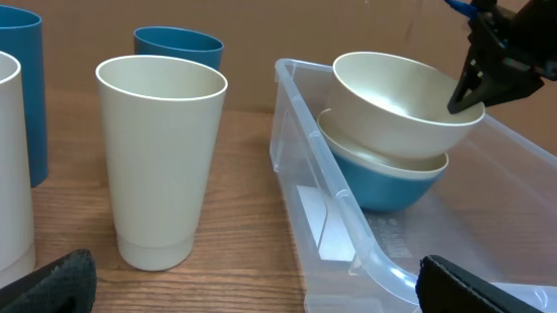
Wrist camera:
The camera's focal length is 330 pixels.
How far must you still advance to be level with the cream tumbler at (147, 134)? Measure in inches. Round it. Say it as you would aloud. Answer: five inches
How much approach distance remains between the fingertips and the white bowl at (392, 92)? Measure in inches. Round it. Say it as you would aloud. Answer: fourteen inches
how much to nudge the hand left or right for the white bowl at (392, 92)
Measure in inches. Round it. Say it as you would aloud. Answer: right seven inches
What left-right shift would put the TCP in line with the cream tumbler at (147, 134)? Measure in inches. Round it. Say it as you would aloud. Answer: left three inches
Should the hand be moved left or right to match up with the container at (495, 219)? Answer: right
